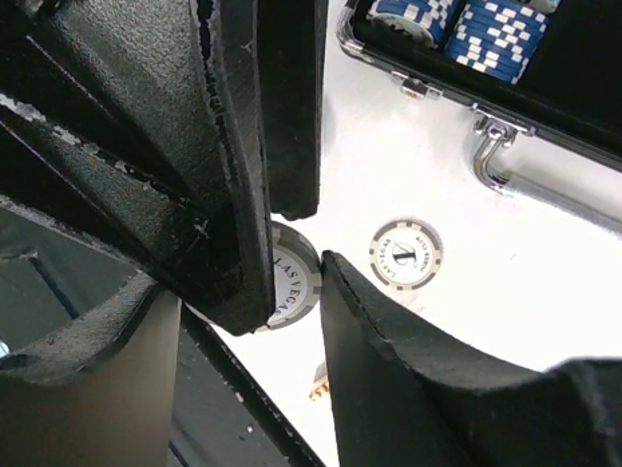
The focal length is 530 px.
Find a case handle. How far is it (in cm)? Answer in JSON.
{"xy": [498, 135], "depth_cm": 26.1}
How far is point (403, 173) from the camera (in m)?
0.302
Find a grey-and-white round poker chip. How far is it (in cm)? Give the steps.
Position in the image: (405, 252)
Edge pixels: (371, 255), (442, 255)
Size in pixels = 442 - 371 = 71 px
Physical size: about 4.0 cm
Distance = focal length * physical size / size in pixels = 530 * 4.0 / 71 = 29.9 cm
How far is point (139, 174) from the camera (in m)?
0.097
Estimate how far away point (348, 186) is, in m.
0.310
